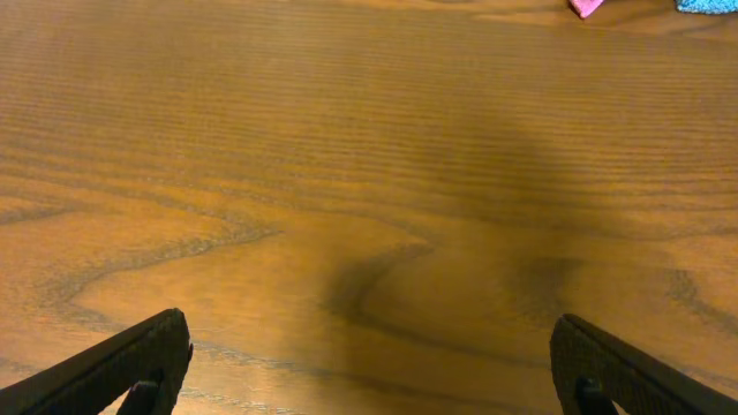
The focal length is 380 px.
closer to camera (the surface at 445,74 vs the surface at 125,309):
surface at 125,309
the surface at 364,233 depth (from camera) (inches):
7.8
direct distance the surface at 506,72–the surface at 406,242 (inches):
5.6
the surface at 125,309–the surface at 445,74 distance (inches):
8.9
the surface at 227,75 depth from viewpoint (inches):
9.5
